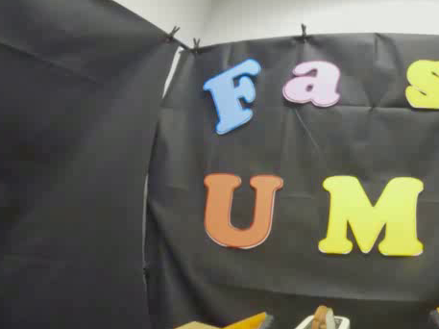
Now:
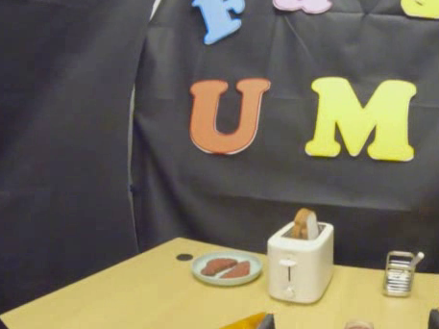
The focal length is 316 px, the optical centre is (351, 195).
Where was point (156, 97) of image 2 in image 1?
[169, 185]
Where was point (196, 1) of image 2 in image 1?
[207, 84]
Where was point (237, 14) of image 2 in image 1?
[248, 104]
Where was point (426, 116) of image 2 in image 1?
[433, 211]
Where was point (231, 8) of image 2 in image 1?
[242, 96]
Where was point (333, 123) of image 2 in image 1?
[345, 221]
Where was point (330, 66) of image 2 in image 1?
[340, 164]
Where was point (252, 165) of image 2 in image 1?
[267, 260]
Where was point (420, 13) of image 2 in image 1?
[424, 104]
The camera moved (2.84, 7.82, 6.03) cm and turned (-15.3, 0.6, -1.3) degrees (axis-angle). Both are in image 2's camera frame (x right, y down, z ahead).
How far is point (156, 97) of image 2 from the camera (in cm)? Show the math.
Match in image 1: (169, 185)
Lens distortion: too large to triangulate
Depth by eye ≈ 107.8 cm
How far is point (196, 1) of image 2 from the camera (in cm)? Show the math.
Match in image 1: (207, 84)
Lens distortion: too large to triangulate
Depth by eye ≈ 111.1 cm
